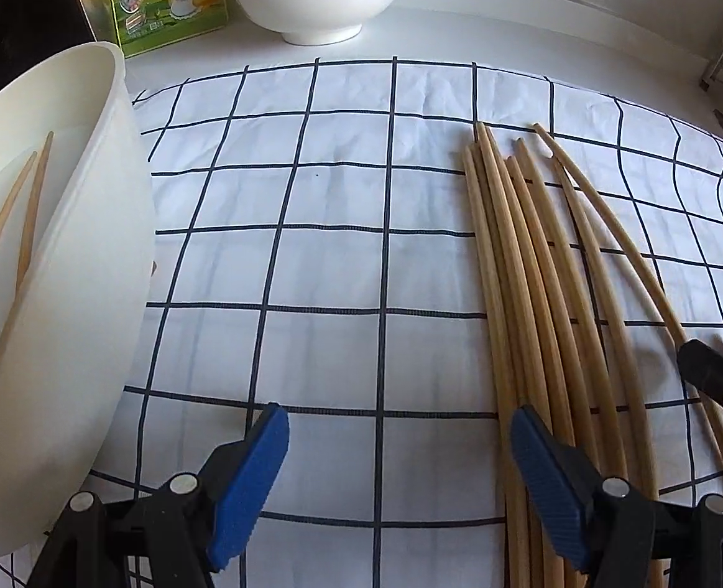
Question: Please identify which of the spot at pixel <229, 578> and the spot at pixel <635, 512> is nearest the camera.
1. the spot at pixel <229, 578>
2. the spot at pixel <635, 512>
Answer: 2

Question: the camera and the spot at pixel <142, 241> more than 230 millimeters apart?
1. Yes
2. No
Answer: 2

Question: how far away is the spot at pixel <356, 308> from the camera in this shot
1. 146 millimeters
2. 68 millimeters
Answer: 1

Question: Range to the spot at pixel <409, 5>?
1. 532 millimeters
2. 286 millimeters
3. 989 millimeters
Answer: 2

Question: Need depth of the spot at pixel <163, 358> from the camera.
1. 85 millimeters
2. 139 millimeters
3. 227 millimeters
Answer: 2

Question: Find the real distance, not the image one, between the spot at pixel <407, 431> and the spot at pixel <635, 512>.
1. 81 millimeters
2. 48 millimeters
3. 28 millimeters
4. 16 millimeters
Answer: 1

